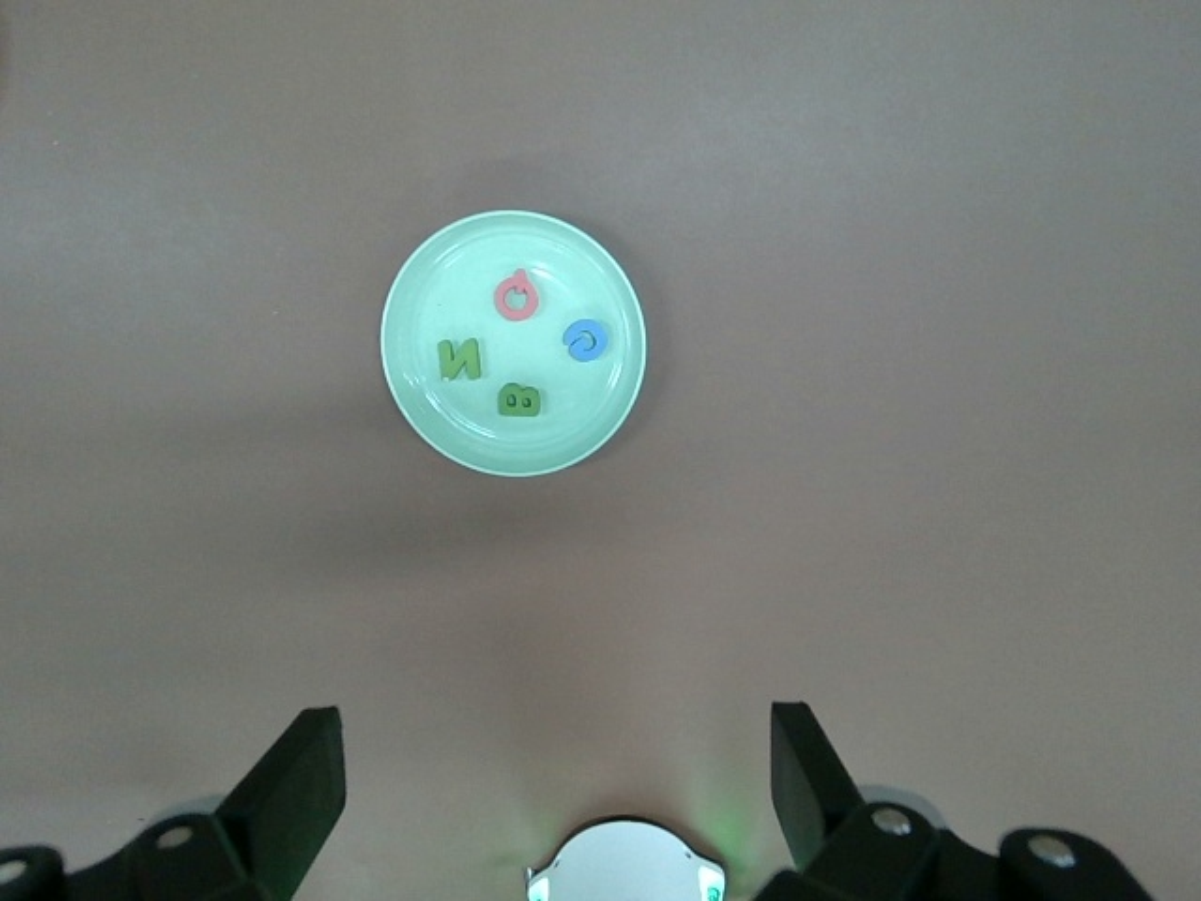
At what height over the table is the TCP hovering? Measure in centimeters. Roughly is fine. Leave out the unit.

42

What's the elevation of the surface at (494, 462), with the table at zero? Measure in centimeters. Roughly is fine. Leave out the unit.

2

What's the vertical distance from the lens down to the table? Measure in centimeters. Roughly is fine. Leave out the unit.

57

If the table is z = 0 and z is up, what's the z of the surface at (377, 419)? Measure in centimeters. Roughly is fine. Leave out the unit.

0

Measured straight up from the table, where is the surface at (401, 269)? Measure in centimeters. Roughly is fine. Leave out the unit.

3

